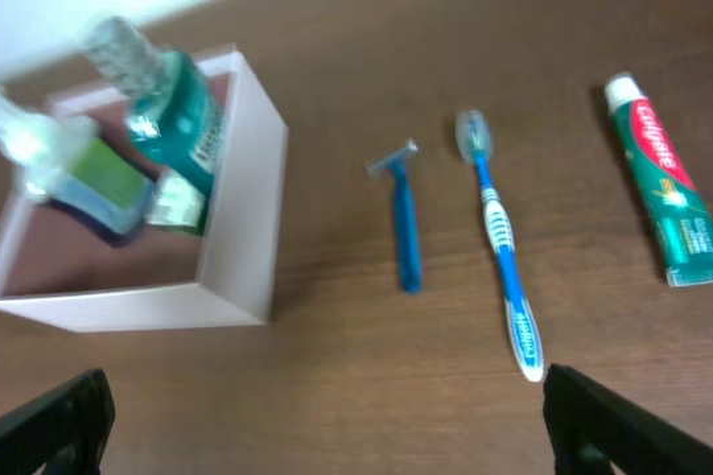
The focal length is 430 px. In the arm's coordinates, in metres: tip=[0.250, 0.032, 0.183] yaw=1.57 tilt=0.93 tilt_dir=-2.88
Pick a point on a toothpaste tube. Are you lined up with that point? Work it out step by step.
Toothpaste tube: pixel (700, 263)
Going straight down, the gripper lands at: (420, 427)
Offset right in the image ≈ 0.166 m
Offset up in the image ≈ 0.084 m
Image right, in the arm's axes = (cos(yaw), sin(yaw)) = (cos(1.57), sin(1.57)) = (0.001, 1.000)
Image up, in the arm's axes = (-sin(yaw), cos(yaw)) = (-1.000, 0.001)
Move = offset right * image right + offset up * image up = 0.166 * (0.001, 1.000) + 0.084 * (-1.000, 0.001) = (-0.084, 0.166) m
Goal = tip + move = (0.250, 0.032) + (-0.084, 0.166) = (0.166, 0.198) m
Distance to move = sqrt((-0.084)^2 + 0.166^2) = 0.186 m
Lined up (within 0.02 m)? 0.186 >= 0.02, so no
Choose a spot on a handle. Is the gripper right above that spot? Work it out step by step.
Handle: pixel (524, 335)
Going straight down, the gripper lands at: (420, 427)
Offset right in the image ≈ 0.067 m
Offset up in the image ≈ 0.050 m
Image right, in the arm's axes = (cos(yaw), sin(yaw)) = (cos(1.57), sin(1.57)) = (0.001, 1.000)
Image up, in the arm's axes = (-sin(yaw), cos(yaw)) = (-1.000, 0.001)
Move = offset right * image right + offset up * image up = 0.067 * (0.001, 1.000) + 0.050 * (-1.000, 0.001) = (-0.050, 0.067) m
Goal = tip + move = (0.250, 0.032) + (-0.050, 0.067) = (0.200, 0.099) m
Distance to move = sqrt((-0.050)^2 + 0.067^2) = 0.084 m
Lined up (within 0.02 m)? 0.084 >= 0.02, so no
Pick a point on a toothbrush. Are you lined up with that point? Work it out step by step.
Toothbrush: pixel (472, 127)
Going straight down, the gripper lands at: (420, 427)
Offset right in the image ≈ 0.058 m
Offset up in the image ≈ 0.200 m
Image right, in the arm's axes = (cos(yaw), sin(yaw)) = (cos(1.57), sin(1.57)) = (0.001, 1.000)
Image up, in the arm's axes = (-sin(yaw), cos(yaw)) = (-1.000, 0.001)
Move = offset right * image right + offset up * image up = 0.058 * (0.001, 1.000) + 0.200 * (-1.000, 0.001) = (-0.200, 0.058) m
Goal = tip + move = (0.250, 0.032) + (-0.200, 0.058) = (0.050, 0.090) m
Distance to move = sqrt((-0.200)^2 + 0.058^2) = 0.208 m
Lined up (within 0.02 m)? 0.208 >= 0.02, so no
